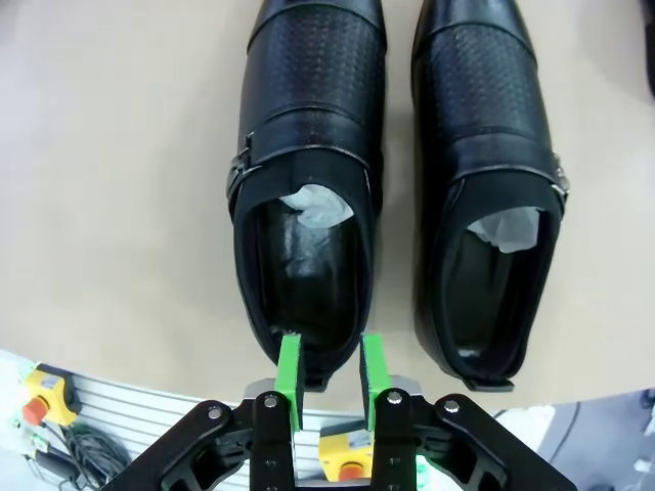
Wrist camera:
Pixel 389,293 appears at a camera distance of 26.6 centimetres.
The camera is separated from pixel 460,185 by 16.0 centimetres.
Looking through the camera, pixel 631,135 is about 22.1 centimetres away.
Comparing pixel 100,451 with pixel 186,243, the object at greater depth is pixel 100,451.
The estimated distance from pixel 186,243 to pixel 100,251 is 8.3 centimetres.
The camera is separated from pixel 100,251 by 26.5 centimetres.
